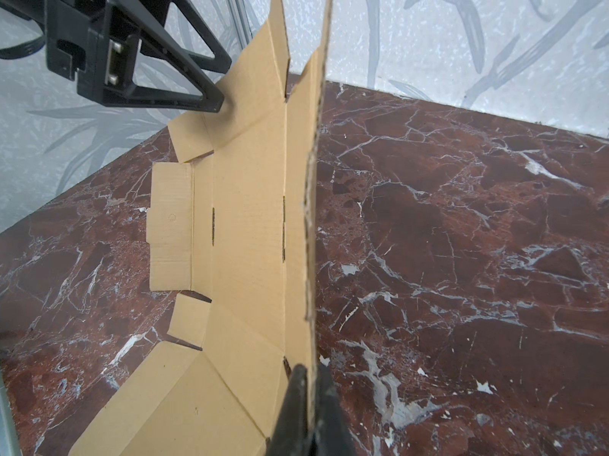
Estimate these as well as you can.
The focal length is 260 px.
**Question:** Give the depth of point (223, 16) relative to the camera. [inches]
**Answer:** 26.5

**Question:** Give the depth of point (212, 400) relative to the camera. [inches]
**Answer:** 7.7

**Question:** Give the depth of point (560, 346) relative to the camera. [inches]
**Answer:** 9.0

